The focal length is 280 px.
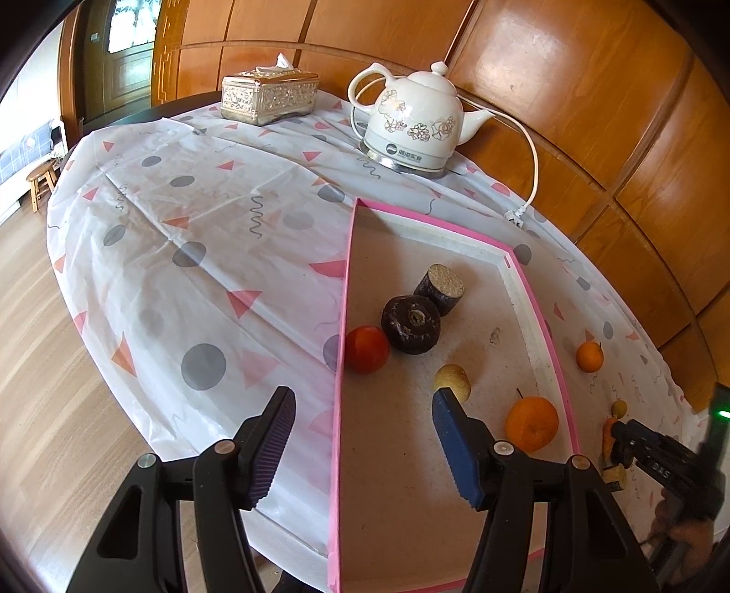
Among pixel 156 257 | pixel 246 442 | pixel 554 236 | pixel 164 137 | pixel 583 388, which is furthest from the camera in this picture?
pixel 554 236

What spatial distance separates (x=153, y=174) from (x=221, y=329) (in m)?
0.267

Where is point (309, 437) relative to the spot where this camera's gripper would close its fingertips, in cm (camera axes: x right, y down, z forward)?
(-3.0, 3.4, 1.8)

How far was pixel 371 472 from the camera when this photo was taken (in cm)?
14.3

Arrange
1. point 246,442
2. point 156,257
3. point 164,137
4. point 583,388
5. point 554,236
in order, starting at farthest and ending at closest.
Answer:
point 554,236 > point 164,137 > point 583,388 > point 156,257 > point 246,442

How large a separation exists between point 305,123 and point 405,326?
459 millimetres

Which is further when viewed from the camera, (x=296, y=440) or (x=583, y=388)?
(x=583, y=388)

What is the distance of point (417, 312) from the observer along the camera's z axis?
191 mm

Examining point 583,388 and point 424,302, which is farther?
point 583,388

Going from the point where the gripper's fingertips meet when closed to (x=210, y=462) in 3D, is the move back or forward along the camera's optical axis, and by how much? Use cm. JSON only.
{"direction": "back", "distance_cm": 6.7}

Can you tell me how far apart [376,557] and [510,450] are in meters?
0.108

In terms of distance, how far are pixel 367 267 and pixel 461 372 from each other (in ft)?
0.383

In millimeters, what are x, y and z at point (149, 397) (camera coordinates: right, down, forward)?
(-146, 55, 145)

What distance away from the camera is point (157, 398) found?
0.473 ft

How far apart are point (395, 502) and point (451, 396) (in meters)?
0.083

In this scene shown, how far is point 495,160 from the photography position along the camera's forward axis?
427 millimetres

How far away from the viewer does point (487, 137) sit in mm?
408

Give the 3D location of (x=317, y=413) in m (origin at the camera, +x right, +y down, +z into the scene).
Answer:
(-0.027, 0.057, 0.157)

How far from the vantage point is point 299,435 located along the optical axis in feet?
0.483

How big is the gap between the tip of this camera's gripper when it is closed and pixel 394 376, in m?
0.057

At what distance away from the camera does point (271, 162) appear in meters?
0.300

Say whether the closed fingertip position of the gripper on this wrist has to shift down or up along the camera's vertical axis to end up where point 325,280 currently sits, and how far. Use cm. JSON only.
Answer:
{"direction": "up", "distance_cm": 6.4}

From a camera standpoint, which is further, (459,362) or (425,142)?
(425,142)

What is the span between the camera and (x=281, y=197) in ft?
0.883

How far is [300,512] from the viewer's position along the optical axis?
0.128m

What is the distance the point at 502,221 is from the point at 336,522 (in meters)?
0.373

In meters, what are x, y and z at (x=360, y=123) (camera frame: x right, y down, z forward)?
(-0.004, -0.357, 0.426)
